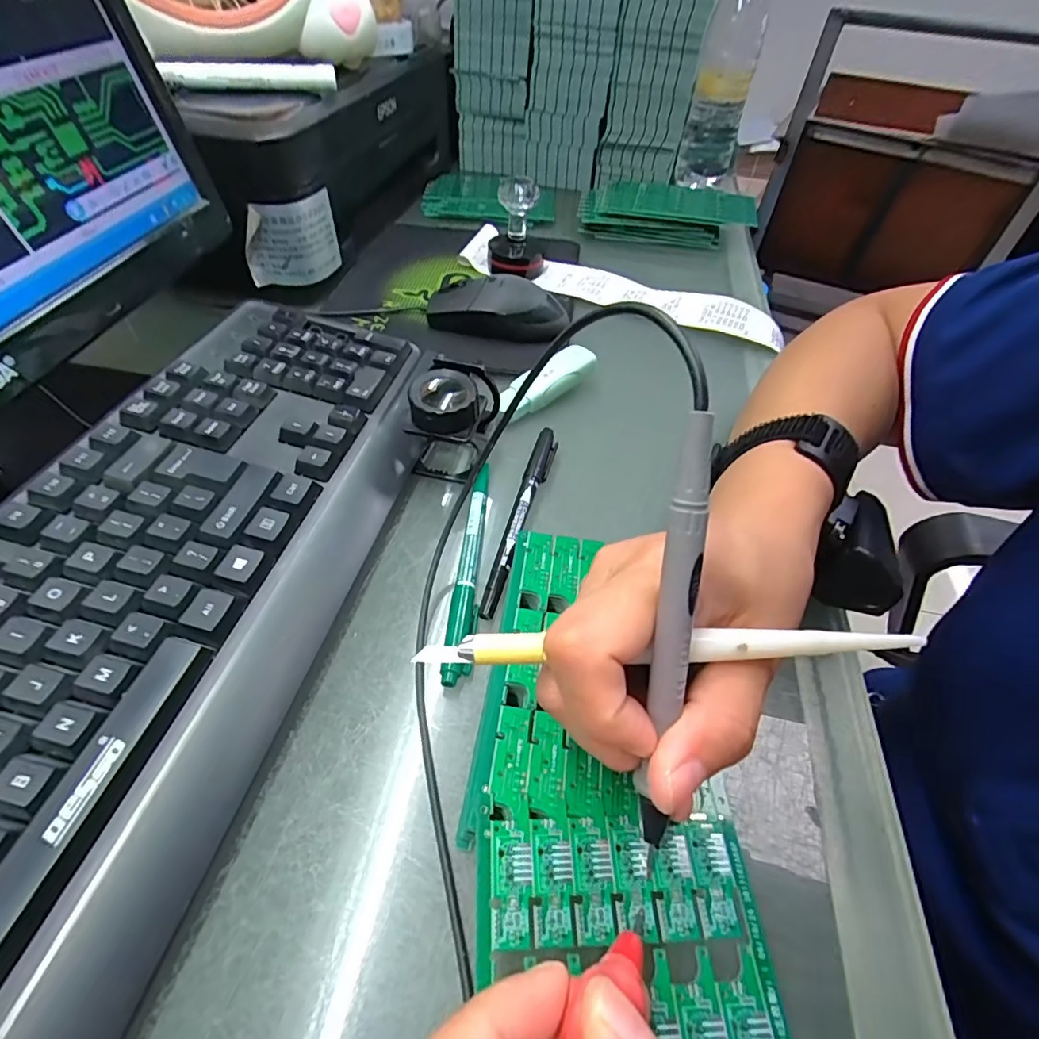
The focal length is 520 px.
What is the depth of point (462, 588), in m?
0.264
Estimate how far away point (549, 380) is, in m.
0.355
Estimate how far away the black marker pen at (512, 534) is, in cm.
29.5
